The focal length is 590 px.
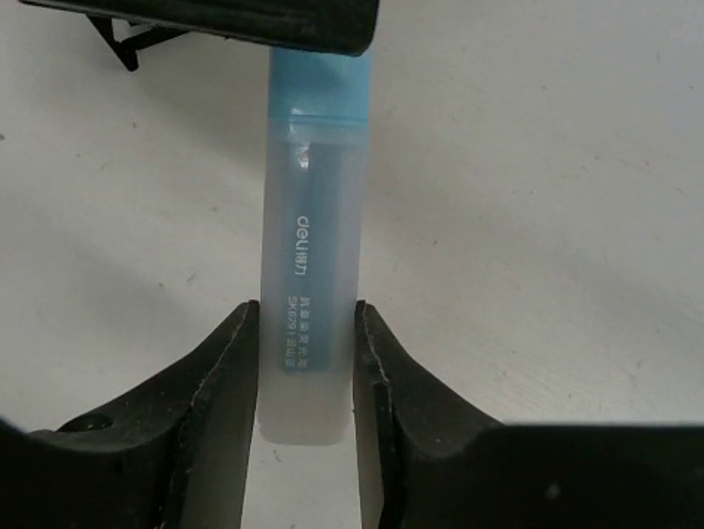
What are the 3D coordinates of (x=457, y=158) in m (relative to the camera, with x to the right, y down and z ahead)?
(0.060, -0.060, 0.333)

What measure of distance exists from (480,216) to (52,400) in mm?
258

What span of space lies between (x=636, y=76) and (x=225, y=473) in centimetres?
33.1

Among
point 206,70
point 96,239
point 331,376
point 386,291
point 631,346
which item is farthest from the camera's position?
point 206,70

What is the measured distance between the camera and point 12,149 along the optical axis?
1.310 ft

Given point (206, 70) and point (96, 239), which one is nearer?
point (96, 239)

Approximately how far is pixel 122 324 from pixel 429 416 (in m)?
0.289

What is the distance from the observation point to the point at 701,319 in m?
0.277

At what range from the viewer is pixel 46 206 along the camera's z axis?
37.4cm

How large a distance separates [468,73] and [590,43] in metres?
0.073

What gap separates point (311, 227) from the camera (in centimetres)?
13.4

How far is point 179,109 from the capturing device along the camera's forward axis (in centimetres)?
38.5

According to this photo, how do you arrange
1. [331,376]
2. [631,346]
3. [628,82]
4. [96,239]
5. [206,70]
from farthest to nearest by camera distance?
[206,70] → [96,239] → [628,82] → [631,346] → [331,376]

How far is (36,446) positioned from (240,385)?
6.8 cm

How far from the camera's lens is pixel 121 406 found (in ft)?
0.269

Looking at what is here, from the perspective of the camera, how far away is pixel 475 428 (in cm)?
7.4

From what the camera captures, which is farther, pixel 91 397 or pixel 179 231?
pixel 179 231

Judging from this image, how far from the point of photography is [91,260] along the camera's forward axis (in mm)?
352

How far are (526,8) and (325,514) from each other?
31.7 centimetres

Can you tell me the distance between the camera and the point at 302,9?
0.096 meters

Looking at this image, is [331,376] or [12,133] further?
[12,133]

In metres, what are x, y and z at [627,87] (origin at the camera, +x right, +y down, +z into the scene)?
(0.156, -0.100, 0.331)

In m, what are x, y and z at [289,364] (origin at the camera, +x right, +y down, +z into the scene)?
(-0.015, 0.023, 0.137)
